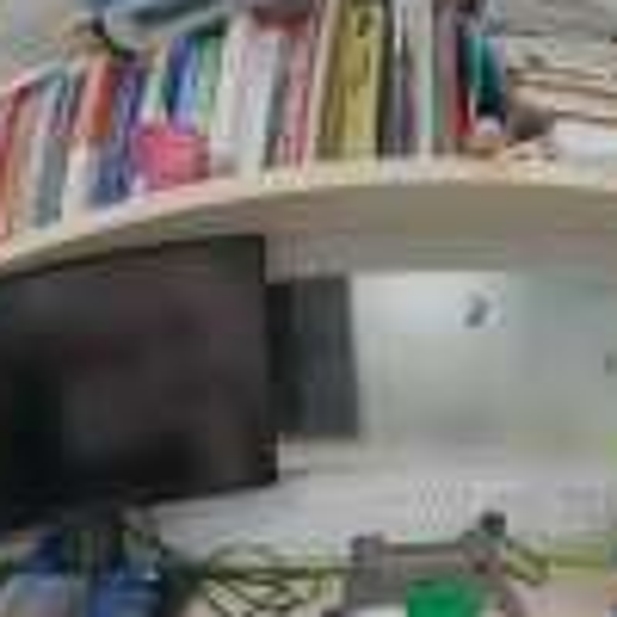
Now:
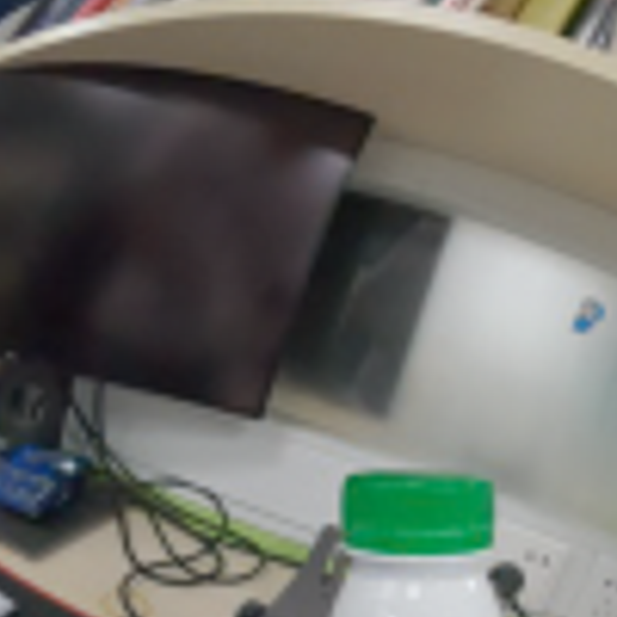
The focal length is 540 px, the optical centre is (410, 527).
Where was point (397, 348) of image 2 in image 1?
[350, 390]
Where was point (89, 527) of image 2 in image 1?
[185, 610]
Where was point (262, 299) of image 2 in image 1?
[244, 402]
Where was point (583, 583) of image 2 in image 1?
[548, 502]
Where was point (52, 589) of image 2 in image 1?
out of view
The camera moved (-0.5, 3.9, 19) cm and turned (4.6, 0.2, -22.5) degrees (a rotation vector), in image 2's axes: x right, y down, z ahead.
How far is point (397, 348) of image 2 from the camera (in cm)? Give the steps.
Same point in image 1: (350, 390)
Lens distortion: too large to triangulate
Depth by eye ≈ 54.9 cm
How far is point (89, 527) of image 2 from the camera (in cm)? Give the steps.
Same point in image 1: (185, 610)
Lens distortion: too large to triangulate
Depth by eye ≈ 50.0 cm
